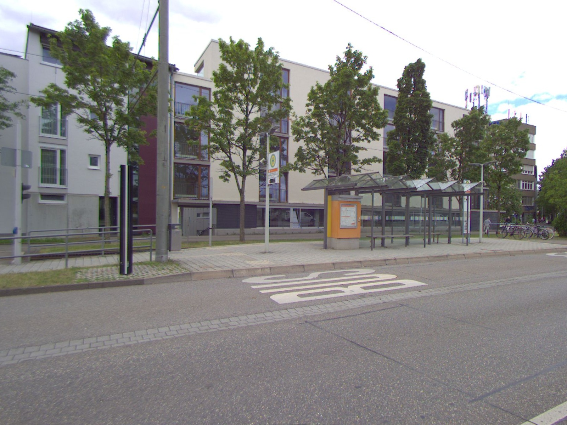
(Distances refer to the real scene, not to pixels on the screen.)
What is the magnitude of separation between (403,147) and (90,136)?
2038cm

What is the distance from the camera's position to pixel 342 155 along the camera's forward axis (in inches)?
869

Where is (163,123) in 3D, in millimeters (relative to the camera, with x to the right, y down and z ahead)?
(-3199, -2295, 9583)

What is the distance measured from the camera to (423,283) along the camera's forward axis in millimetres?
7893

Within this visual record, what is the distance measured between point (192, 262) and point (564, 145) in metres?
27.5

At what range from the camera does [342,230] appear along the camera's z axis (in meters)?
13.1

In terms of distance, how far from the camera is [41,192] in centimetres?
2034

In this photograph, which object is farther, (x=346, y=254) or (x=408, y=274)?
(x=346, y=254)

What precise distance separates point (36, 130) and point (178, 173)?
9181 millimetres

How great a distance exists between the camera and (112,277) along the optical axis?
7.39 m

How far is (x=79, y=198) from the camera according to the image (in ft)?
69.2

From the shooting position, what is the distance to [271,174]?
37.8ft

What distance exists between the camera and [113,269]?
8.19m

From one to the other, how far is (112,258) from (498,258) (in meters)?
12.6

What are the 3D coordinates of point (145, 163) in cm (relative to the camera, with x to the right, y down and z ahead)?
(-902, -309, 2343)

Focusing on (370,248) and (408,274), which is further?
(370,248)

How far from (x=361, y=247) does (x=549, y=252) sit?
8416 millimetres

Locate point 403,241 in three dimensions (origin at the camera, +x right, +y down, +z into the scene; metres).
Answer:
(5.32, 1.23, 15.23)

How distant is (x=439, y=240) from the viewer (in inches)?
655

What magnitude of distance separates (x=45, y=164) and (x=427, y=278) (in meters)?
21.0

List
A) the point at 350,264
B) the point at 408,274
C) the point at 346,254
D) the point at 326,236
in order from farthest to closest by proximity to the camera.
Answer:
the point at 326,236, the point at 346,254, the point at 350,264, the point at 408,274

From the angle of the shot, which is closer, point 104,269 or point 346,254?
point 104,269

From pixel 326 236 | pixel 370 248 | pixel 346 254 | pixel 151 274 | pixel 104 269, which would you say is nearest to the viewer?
pixel 151 274
